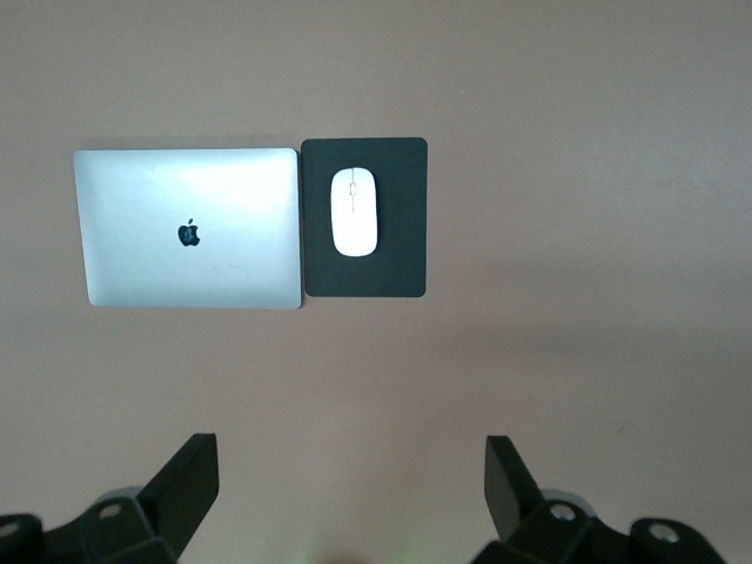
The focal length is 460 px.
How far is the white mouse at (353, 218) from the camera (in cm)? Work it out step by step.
Physical size ≈ 11.4 cm
Edge pixels: (351, 168), (356, 256)
Size in pixels = √((356 − 351)² + (256 − 168)²) = 88 px
Distance from the camera = focal length × physical size ÷ size in pixels = 460 × 11.4 ÷ 88 = 59.6 cm
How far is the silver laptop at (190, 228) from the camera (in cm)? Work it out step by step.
Physical size ≈ 30.3 cm
Edge pixels: (81, 230), (298, 228)
Size in pixels = √((298 − 81)² + (230 − 228)²) = 217 px
Distance from the camera = focal length × physical size ÷ size in pixels = 460 × 30.3 ÷ 217 = 64.2 cm
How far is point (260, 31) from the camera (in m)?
0.57
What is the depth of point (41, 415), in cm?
67.4
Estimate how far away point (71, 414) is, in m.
0.67
